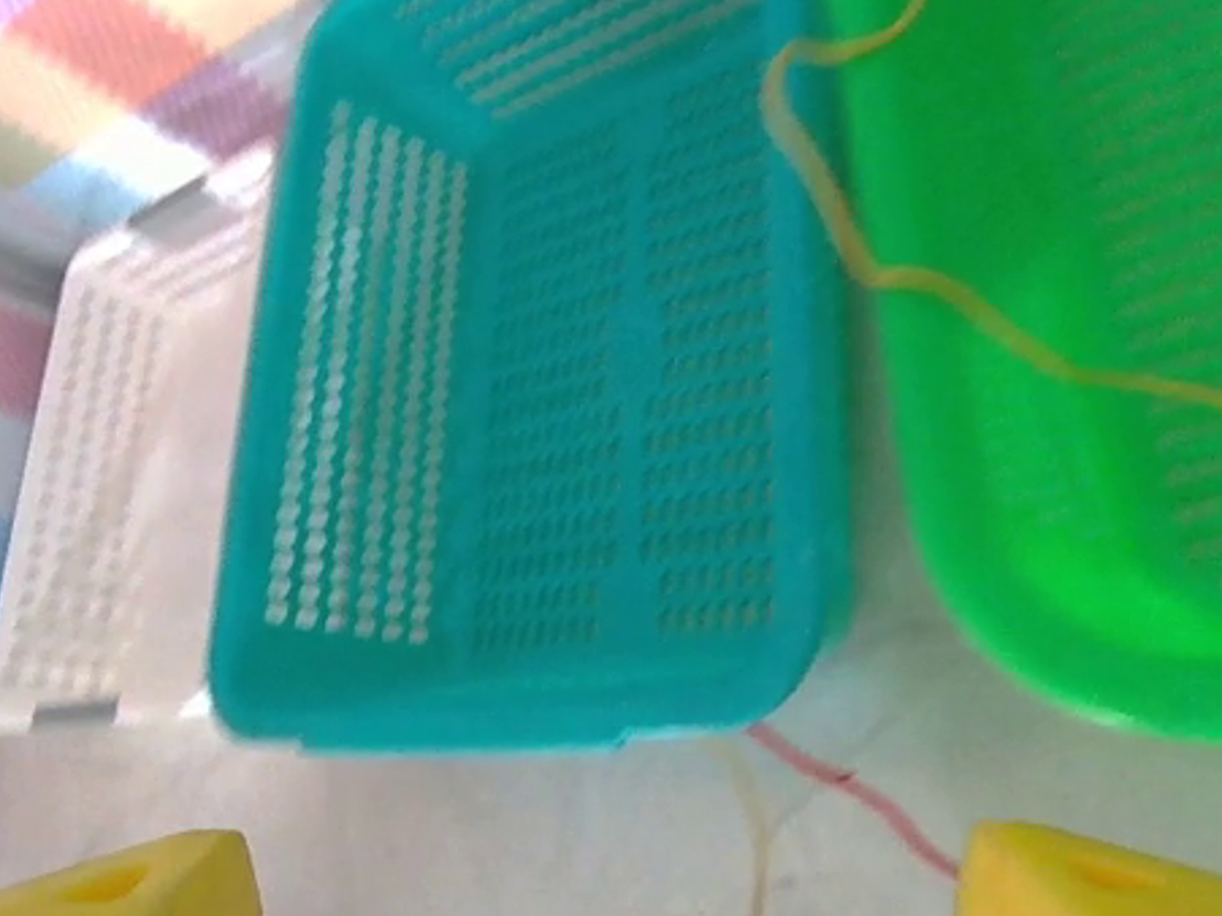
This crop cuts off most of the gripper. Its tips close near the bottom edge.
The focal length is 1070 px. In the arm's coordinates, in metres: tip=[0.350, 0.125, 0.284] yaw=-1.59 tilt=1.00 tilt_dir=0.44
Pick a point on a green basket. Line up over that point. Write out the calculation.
Green basket: at (1196, 692)
Where the gripper would land: (1159, 902)
Gap right in the image ≈ 0.030 m
Gap up in the image ≈ 0.041 m
Image right, in the arm's axes = (cos(yaw), sin(yaw)) = (cos(-1.59), sin(-1.59)) = (-0.019, -1.000)
Image up, in the arm's axes = (-sin(yaw), cos(yaw)) = (1.000, -0.019)
Move = gap right · image right + gap up · image up = 0.030 · (-0.019, -1.000) + 0.041 · (1.000, -0.019) = (0.040, -0.031) m
Target = tip + move = (0.350, 0.125) + (0.040, -0.031) = (0.390, 0.094) m
Distance to move = √(0.040² + (-0.031)²) = 0.051 m
Lined up before the move (within 0.02 m)? 0.051 ≥ 0.02, so no
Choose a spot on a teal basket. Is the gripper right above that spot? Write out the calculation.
Teal basket: at (545, 369)
Where the gripper would land: (1159, 902)
Gap right in the image ≈ -0.213 m
Gap up in the image ≈ 0.235 m
Image right, in the arm's axes = (cos(yaw), sin(yaw)) = (cos(-1.59), sin(-1.59)) = (-0.019, -1.000)
Image up, in the arm's axes = (-sin(yaw), cos(yaw)) = (1.000, -0.019)
Move = gap right · image right + gap up · image up = -0.213 · (-0.019, -1.000) + 0.235 · (1.000, -0.019) = (0.239, 0.209) m
Target = tip + move = (0.350, 0.125) + (0.239, 0.209) = (0.589, 0.334) m
Distance to move = √(0.239² + 0.209²) = 0.317 m
Lined up (within 0.02 m)? 0.317 ≥ 0.02, so no
